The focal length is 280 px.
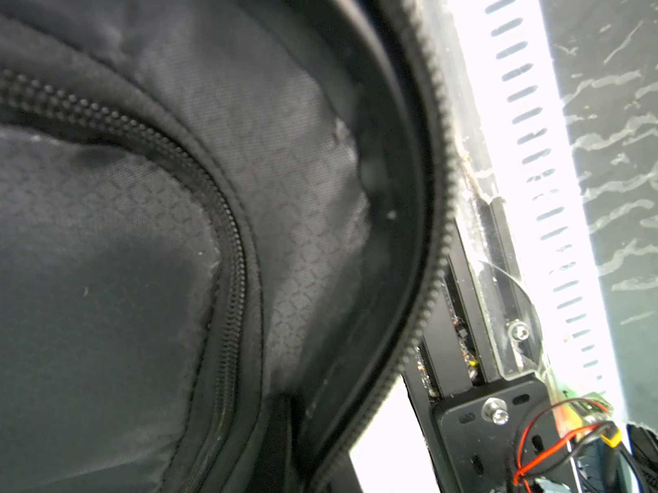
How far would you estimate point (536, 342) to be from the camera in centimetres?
18.4

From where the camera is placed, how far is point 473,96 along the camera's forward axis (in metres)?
0.15

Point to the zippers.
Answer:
(441,214)

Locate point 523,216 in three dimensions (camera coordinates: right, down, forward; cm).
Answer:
(10.9, -1.6, 16.9)

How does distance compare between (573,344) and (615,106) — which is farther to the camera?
(573,344)

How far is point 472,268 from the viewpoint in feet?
0.57

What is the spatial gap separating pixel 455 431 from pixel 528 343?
0.226 feet

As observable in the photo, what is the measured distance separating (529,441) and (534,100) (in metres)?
0.19

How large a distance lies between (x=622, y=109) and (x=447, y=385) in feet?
0.56

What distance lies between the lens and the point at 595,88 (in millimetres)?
158

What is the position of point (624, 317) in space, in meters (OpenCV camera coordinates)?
(0.176, 0.040, 0.185)

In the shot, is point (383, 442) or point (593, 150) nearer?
point (593, 150)

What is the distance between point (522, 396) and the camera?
18.5cm

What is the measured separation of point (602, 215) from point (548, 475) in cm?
15.2

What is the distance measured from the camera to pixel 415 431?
194mm

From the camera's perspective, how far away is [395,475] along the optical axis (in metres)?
0.20

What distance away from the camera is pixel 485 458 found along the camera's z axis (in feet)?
0.62
